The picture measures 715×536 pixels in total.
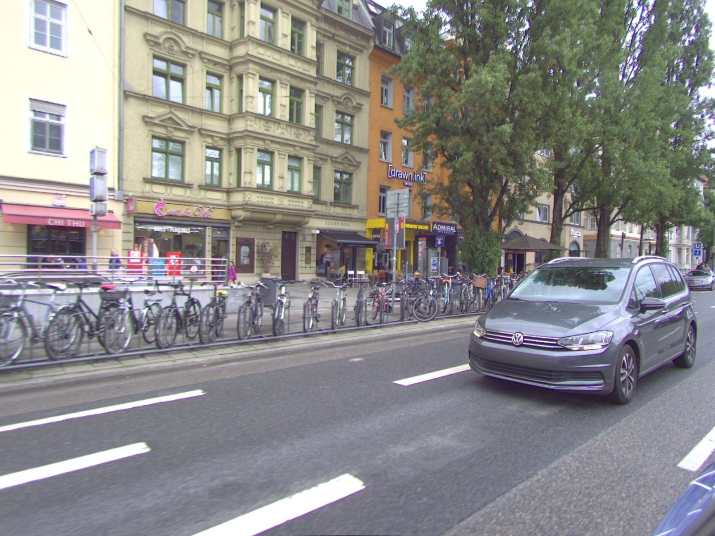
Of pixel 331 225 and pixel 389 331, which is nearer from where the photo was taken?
pixel 389 331

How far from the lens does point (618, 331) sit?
15.8 ft

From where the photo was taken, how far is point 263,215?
835 inches

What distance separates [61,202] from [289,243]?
34.0 ft

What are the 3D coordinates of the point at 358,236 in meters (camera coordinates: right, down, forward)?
(0.04, -1.68, 24.92)

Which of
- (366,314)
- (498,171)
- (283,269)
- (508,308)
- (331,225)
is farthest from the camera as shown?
(331,225)

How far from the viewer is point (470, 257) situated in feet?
72.4

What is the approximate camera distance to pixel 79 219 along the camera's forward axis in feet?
50.9

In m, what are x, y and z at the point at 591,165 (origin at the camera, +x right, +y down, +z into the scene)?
(14.45, -6.14, 27.59)

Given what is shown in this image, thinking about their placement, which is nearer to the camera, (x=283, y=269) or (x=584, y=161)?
(x=283, y=269)

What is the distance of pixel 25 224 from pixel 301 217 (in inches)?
449

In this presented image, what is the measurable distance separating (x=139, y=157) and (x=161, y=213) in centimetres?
240

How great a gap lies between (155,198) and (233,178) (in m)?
3.64

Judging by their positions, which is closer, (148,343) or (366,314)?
(148,343)

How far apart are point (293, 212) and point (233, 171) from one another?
343 centimetres

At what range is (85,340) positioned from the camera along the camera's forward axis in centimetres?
634

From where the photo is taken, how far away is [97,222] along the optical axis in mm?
15879

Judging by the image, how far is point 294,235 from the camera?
2409cm

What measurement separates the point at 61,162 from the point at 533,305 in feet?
58.4

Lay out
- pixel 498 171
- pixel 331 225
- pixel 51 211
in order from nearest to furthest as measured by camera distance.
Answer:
pixel 51 211 < pixel 498 171 < pixel 331 225

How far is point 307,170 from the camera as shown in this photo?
22449 millimetres

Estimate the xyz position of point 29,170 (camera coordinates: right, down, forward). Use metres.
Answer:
(-11.96, -3.43, 15.93)

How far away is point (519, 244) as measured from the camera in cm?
2397
